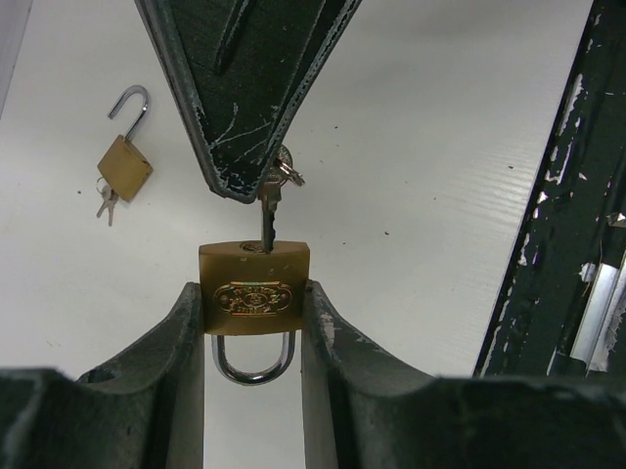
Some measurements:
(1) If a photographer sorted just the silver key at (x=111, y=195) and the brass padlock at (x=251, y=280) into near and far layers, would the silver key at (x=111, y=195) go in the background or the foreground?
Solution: the background
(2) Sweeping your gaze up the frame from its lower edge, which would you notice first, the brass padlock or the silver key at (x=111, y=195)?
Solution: the brass padlock
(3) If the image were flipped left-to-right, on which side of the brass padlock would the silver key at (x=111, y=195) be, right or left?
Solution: right
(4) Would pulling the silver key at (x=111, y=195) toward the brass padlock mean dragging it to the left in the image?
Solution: no
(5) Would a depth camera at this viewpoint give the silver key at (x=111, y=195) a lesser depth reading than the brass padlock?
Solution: no
